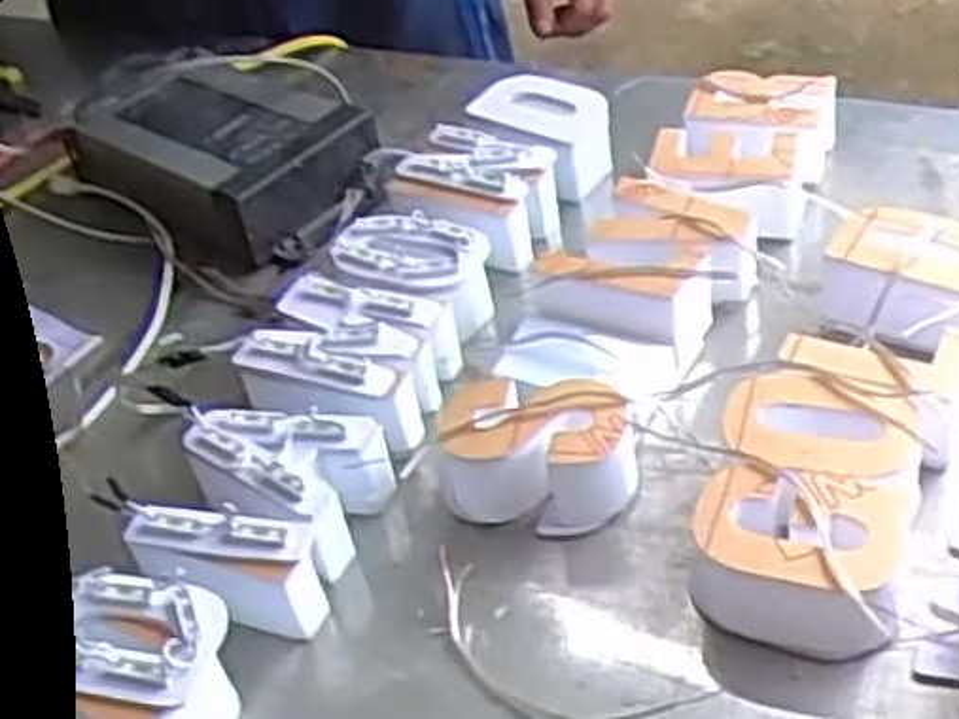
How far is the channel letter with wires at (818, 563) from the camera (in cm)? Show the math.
Opposite edges: (691, 561), (904, 561)
Physical size ≈ 8.8 cm
Size in pixels = 904 - 691 = 213 px
Focal length ≈ 1260 px
Depth = focal length * physical size / size in pixels = 1260 * 8.8 / 213 = 52.1 cm
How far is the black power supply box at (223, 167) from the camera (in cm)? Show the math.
Opposite edges: (69, 144), (379, 144)
Physical size ≈ 19.7 cm
Size in pixels = 379 - 69 = 310 px
Depth = focal length * physical size / size in pixels = 1260 * 19.7 / 310 = 80.1 cm
